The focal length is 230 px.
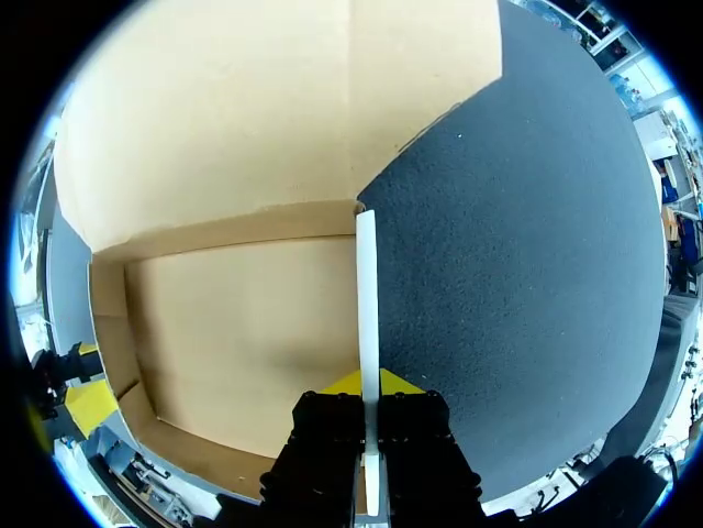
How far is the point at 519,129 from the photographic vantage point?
102 millimetres

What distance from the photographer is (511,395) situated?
11.3cm

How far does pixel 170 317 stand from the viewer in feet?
0.350

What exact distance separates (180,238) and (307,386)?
0.112m

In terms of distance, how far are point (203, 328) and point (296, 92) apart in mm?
150

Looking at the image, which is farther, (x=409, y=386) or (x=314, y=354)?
(x=314, y=354)

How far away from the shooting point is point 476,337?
0.110m

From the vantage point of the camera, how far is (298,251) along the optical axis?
104 millimetres

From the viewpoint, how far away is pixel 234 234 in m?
0.102

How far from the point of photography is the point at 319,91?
10.0 centimetres

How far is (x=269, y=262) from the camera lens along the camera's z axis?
103mm

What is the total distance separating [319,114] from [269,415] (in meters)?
0.167

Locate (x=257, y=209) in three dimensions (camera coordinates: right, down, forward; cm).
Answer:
(-5.5, -3.6, 10.1)

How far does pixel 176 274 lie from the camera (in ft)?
0.337

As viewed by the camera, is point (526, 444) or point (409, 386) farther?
point (526, 444)

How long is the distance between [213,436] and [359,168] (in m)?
0.190

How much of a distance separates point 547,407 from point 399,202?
0.178m

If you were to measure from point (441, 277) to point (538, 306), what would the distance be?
0.068 m

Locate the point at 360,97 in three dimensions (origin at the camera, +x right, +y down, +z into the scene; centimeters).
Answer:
(-0.4, -10.5, 10.1)

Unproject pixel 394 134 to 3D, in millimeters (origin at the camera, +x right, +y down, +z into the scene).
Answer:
(14, -77, 103)
